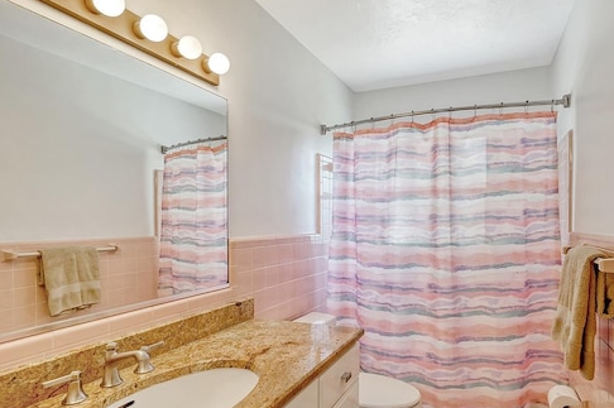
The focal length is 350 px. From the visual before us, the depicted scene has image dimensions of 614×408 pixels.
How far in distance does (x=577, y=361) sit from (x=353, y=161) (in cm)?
157

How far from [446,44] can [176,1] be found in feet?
5.12

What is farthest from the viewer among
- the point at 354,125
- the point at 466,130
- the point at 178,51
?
the point at 354,125

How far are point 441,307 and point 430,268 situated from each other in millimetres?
228

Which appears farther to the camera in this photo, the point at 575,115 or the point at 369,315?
the point at 369,315

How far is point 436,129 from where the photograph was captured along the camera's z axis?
200cm

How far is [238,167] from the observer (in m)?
1.72

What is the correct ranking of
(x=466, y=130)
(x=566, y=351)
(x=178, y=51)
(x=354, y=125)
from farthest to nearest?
1. (x=354, y=125)
2. (x=466, y=130)
3. (x=178, y=51)
4. (x=566, y=351)

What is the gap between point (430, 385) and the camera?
1.95 m

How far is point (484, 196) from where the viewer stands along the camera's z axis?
6.07ft

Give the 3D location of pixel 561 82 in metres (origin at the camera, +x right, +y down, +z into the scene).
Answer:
(1.50, -0.71, 1.97)

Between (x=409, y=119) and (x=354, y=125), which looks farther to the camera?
(x=409, y=119)

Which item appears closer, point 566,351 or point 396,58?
point 566,351

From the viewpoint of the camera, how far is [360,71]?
8.58 feet

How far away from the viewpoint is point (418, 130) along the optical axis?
206 cm

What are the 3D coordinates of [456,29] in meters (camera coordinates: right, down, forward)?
(0.87, -1.00, 2.00)

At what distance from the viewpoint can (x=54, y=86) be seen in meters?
1.11

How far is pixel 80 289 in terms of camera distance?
3.68 feet

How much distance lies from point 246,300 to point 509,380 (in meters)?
1.47

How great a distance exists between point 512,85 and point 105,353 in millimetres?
2815

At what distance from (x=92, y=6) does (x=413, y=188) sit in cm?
163

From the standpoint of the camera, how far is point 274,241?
6.38ft

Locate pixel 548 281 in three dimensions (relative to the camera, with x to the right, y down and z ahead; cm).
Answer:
(128, 41, 173)
